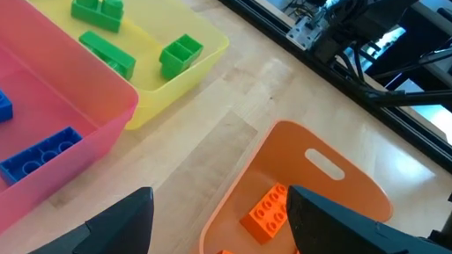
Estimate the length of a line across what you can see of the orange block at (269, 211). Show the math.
Physical span ≈ 3.1 cm
Edges: (259, 202), (282, 224)
Span in pixels = √((282 − 259)² + (224 − 202)²) = 32 px
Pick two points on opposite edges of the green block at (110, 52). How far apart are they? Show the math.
Physical span ≈ 6.7 cm
Edges: (85, 32), (132, 71)
Span in pixels = √((132 − 85)² + (71 − 32)²) = 61 px
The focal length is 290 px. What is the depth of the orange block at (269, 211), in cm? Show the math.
Depth = focal length × physical span / span in pixels = 290 × 3.1 / 32 = 28.1 cm
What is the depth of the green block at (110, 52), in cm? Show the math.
Depth = focal length × physical span / span in pixels = 290 × 6.7 / 61 = 31.9 cm
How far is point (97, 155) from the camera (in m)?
0.251
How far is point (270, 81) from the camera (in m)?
0.483
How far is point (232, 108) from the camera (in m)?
0.397
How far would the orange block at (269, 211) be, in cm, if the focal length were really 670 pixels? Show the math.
Depth = focal length × physical span / span in pixels = 670 × 3.1 / 32 = 64.9 cm
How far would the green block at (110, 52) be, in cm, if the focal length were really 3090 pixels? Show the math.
Depth = focal length × physical span / span in pixels = 3090 × 6.7 / 61 = 339.4 cm
